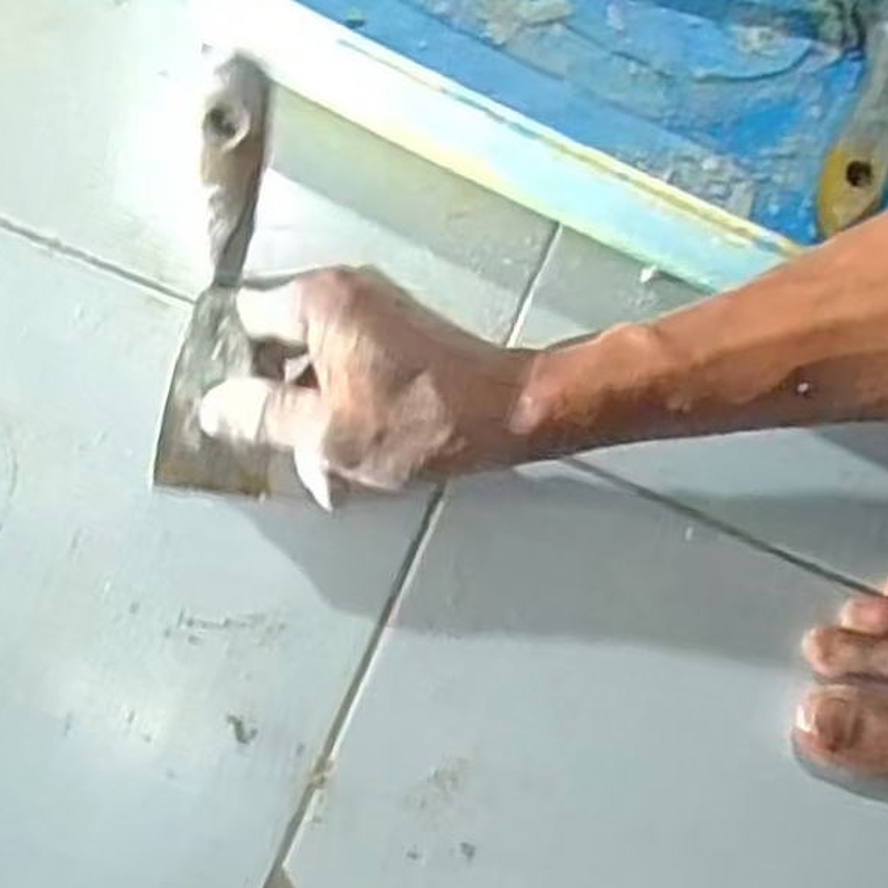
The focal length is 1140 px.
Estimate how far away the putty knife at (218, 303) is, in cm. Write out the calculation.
Edges: (221, 62), (218, 495)
Actual size across the line of sight ≈ 16.4 cm
Apparent size = sqrt((221 - 218)^2 + (495 - 62)^2) = 433 px
Depth = focal length * actual size / apparent size = 1140 * 16.4 / 433 = 43.2 cm
